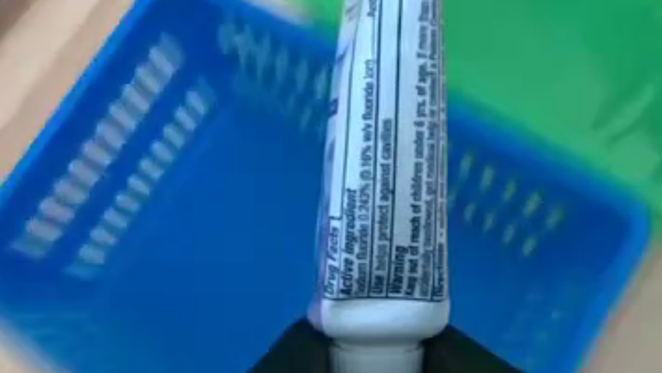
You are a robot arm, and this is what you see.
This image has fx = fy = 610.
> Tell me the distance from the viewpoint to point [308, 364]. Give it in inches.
3.3 inches
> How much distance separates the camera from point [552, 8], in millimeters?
219 millimeters
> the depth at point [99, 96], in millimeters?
172 millimeters
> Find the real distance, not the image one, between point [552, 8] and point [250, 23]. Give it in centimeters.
11.4 centimeters
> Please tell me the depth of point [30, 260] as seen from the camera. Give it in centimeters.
18.2 centimeters
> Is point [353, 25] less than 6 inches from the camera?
yep
